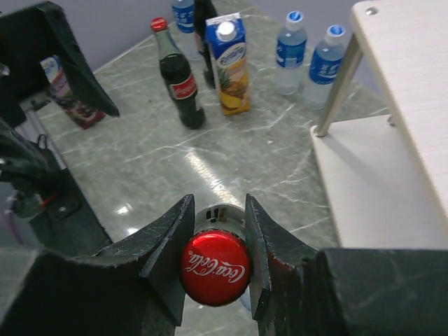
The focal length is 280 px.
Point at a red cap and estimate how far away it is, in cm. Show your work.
Location: (215, 262)
Edge pixels: (215, 229), (215, 306)
Size in pixels = 306 − 229 = 77 px
Actual size ≈ 2.7 cm
Depth = focal length × actual size / size in pixels = 280 × 2.7 / 77 = 9.8 cm
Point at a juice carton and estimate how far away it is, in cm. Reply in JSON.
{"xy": [225, 33], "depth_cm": 48.5}
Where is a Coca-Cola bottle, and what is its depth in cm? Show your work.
Location: (176, 73)
Edge pixels: (163, 78), (190, 67)
Size in pixels = √((190 − 163)² + (78 − 67)²) = 29 px
Actual size ≈ 5.5 cm
Depth = focal length × actual size / size in pixels = 280 × 5.5 / 29 = 53.1 cm
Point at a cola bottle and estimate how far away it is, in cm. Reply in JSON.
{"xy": [204, 13], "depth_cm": 54.5}
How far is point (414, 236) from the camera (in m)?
0.484
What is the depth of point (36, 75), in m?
0.304
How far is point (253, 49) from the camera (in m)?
0.778
